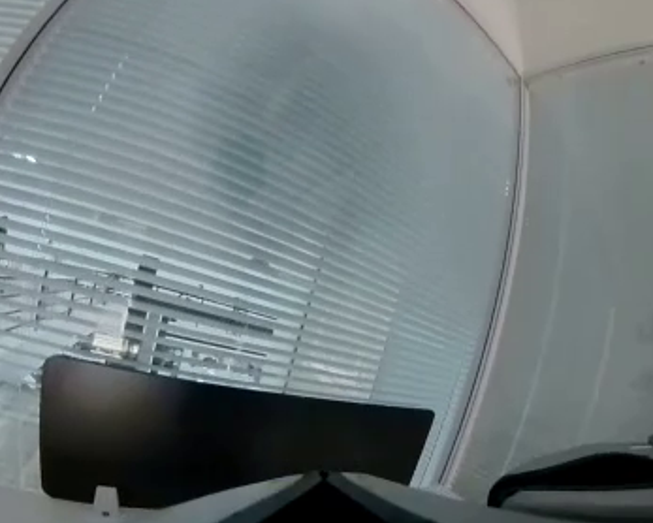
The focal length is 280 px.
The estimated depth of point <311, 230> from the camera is 19.4 inches.
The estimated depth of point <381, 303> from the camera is 22.1 inches.
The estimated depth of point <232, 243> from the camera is 16.8 inches.
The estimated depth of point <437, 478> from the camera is 25.5 inches.
